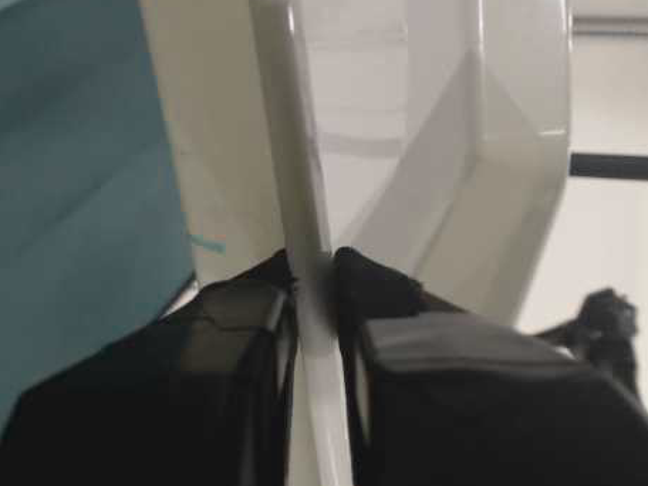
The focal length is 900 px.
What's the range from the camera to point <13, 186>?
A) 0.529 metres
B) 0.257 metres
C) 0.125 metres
A) 0.529 metres
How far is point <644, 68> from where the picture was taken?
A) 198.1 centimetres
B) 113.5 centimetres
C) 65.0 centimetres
B) 113.5 centimetres
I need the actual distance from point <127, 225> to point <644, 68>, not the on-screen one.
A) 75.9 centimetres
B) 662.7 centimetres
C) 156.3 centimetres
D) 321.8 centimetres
A) 75.9 centimetres
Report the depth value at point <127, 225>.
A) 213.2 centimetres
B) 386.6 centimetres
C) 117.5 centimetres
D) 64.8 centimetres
D) 64.8 centimetres
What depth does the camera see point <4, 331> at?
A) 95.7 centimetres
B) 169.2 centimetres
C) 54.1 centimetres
C) 54.1 centimetres
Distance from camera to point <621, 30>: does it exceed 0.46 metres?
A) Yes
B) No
A) Yes
